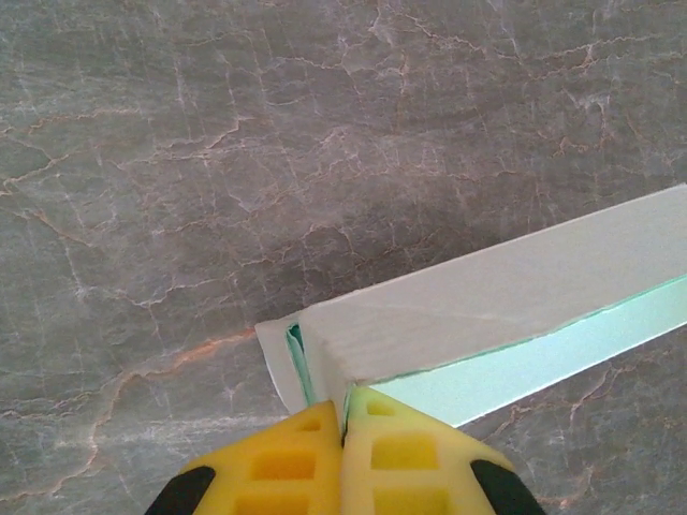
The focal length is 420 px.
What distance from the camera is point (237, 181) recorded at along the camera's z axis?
193 mm

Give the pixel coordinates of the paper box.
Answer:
(483,311)

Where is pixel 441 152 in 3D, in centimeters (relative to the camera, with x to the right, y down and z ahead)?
(5.5, -5.6, 22.4)

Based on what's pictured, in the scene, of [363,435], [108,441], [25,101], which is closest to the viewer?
[363,435]

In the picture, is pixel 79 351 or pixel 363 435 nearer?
pixel 363 435

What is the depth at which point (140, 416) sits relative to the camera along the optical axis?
18.9 cm

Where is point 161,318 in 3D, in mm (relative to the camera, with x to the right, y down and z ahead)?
(-79, 27, 188)

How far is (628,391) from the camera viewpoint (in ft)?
0.933

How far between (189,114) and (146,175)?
0.033m

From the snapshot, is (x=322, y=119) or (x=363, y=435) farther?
(x=322, y=119)

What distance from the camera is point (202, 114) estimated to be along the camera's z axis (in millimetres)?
185

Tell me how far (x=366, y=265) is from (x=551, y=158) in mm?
131

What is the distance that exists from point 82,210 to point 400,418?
163 mm

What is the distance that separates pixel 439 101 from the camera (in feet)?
0.724

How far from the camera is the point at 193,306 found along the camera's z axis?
19.2 cm

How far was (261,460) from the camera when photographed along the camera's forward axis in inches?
2.55

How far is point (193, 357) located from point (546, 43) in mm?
254

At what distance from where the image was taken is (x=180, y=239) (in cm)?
18.7
